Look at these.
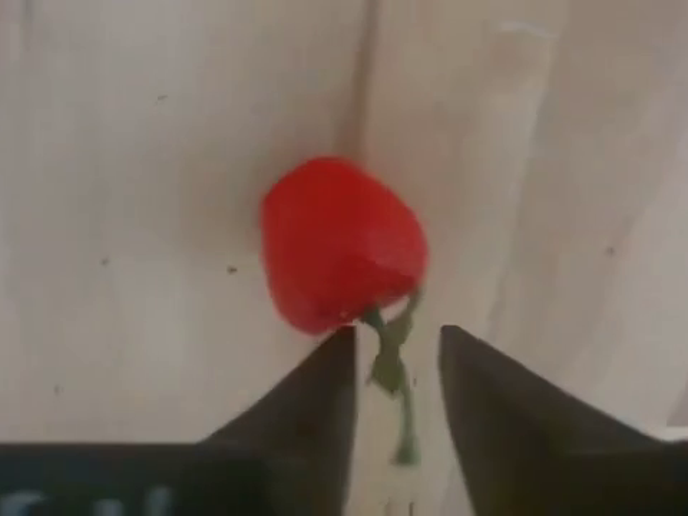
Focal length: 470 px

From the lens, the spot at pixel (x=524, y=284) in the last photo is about 14.4 cm away.
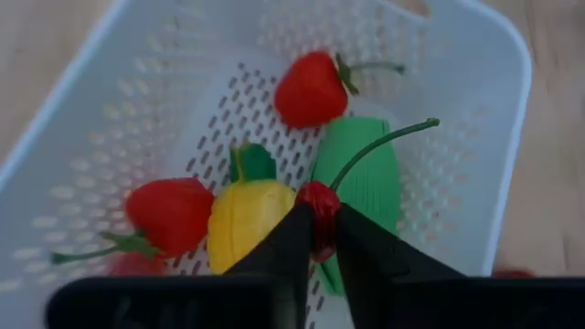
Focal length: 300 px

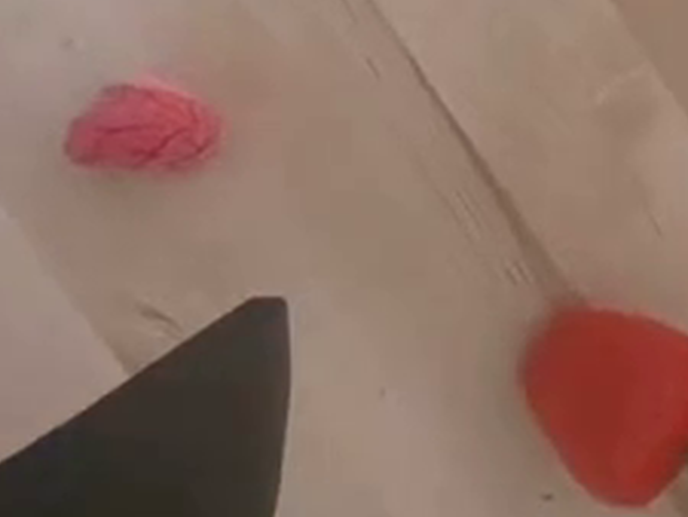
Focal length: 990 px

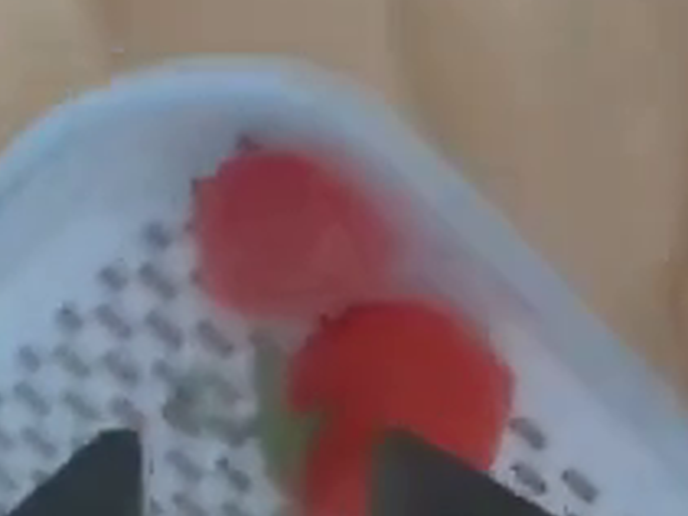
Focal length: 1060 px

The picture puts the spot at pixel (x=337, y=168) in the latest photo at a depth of 16.8 cm.
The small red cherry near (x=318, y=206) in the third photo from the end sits 10.2 cm from the camera.
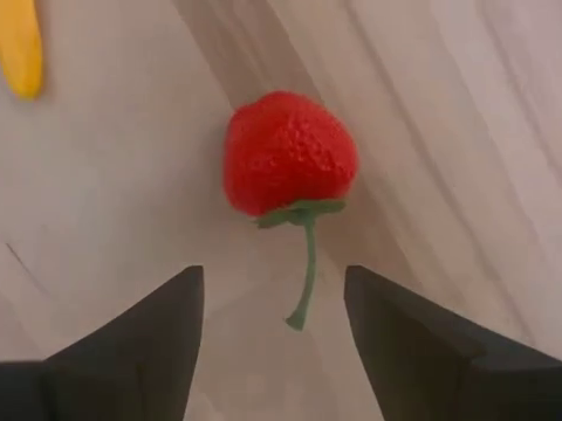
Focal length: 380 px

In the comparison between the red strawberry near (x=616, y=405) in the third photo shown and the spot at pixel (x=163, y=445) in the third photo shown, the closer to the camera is the spot at pixel (x=163, y=445) in the third photo shown.
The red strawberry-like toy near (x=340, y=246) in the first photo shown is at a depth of 10.6 cm.
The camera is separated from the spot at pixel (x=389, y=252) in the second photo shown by 6.8 cm.
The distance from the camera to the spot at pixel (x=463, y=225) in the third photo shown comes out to 23.1 cm.
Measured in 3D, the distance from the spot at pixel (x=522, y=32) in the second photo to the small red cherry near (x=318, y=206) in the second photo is 24.9 cm.
